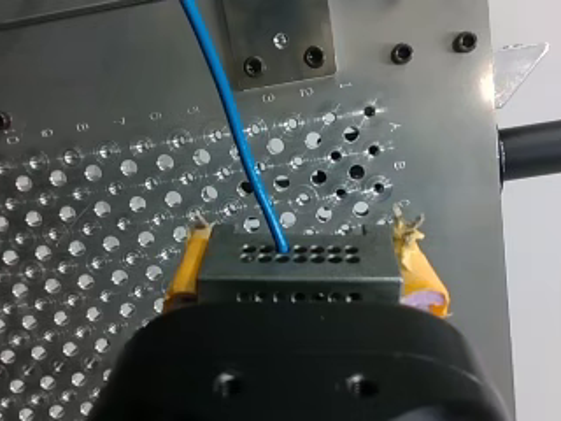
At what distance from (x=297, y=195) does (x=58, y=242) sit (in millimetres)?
143

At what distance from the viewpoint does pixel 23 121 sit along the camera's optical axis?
30.3 cm

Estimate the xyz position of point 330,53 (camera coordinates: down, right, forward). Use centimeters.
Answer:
(-8.4, 2.7, 28.5)

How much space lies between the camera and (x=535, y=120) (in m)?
0.32

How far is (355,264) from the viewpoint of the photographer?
0.11 meters

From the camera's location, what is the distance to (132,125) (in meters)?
0.31

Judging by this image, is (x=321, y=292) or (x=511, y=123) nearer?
(x=321, y=292)

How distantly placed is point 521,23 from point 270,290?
0.27 meters

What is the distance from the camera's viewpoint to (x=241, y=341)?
3.21 inches

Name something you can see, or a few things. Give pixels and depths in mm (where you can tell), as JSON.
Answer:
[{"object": "thin blue cable", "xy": [230, 113]}, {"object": "dark connector block", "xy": [300, 279], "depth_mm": 107}]

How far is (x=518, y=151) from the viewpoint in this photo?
31.6 centimetres

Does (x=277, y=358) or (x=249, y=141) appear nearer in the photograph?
(x=277, y=358)

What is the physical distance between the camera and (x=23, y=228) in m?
0.31

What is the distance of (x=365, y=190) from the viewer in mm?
302

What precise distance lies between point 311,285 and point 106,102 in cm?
23.7

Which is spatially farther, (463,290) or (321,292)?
(463,290)

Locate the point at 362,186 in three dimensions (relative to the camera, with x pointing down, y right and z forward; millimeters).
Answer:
(-14, 47, 302)

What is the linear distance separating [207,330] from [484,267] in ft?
0.84
